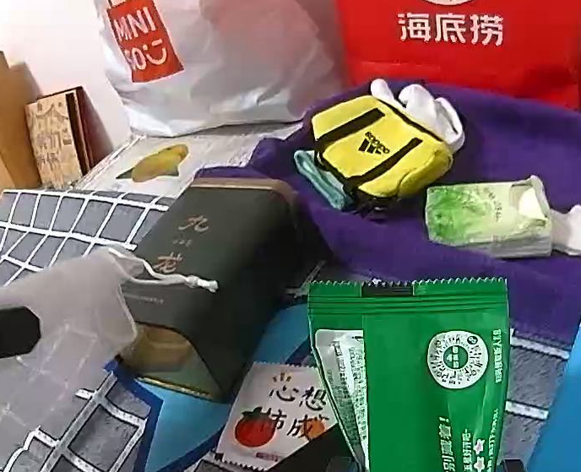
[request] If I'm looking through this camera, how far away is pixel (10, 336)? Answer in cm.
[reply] 18.3 cm
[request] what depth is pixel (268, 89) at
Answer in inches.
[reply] 19.7 in
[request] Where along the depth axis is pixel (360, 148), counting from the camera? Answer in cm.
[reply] 37.6 cm
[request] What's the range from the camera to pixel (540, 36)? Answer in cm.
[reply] 37.3 cm
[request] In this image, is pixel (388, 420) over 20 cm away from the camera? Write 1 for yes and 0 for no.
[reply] 0
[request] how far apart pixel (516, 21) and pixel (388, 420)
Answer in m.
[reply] 0.378 m
